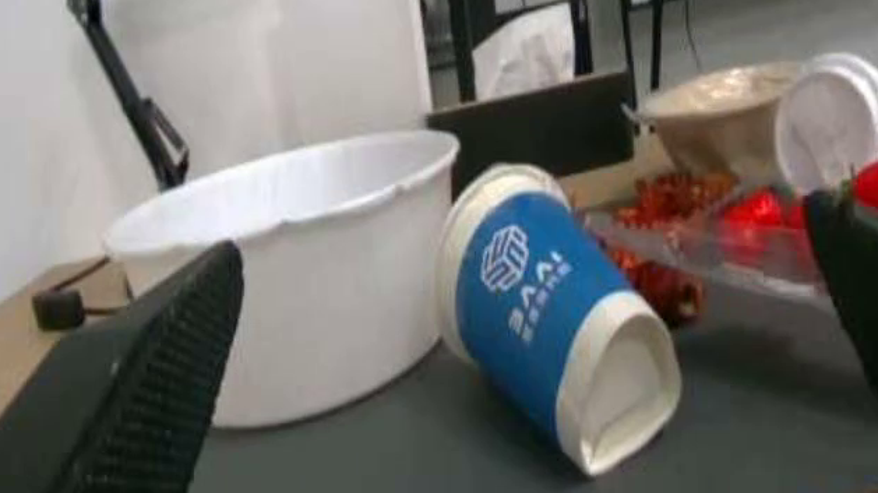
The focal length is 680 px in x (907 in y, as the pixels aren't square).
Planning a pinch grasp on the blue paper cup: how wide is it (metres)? Around 0.075 metres, I'd say.
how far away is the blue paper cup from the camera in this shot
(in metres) 0.302 metres or so.
